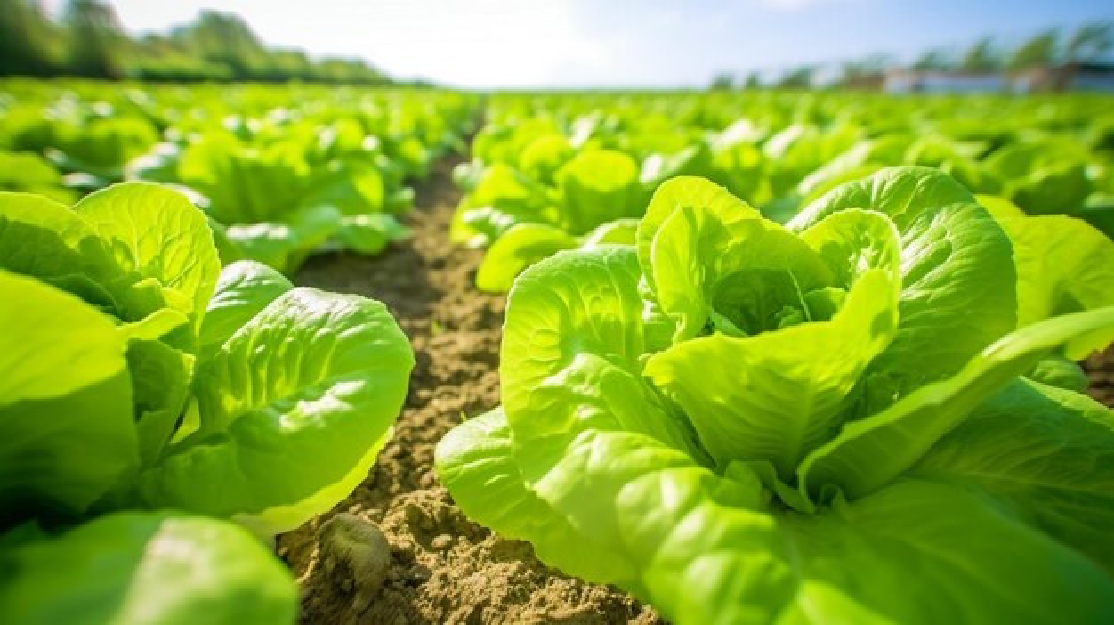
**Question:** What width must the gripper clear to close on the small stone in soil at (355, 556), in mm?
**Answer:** Looks like 40 millimetres.

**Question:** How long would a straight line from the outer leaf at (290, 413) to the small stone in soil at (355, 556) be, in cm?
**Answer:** The distance is about 12.9 centimetres.

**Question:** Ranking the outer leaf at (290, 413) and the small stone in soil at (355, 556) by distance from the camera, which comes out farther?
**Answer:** I'd go with the small stone in soil.

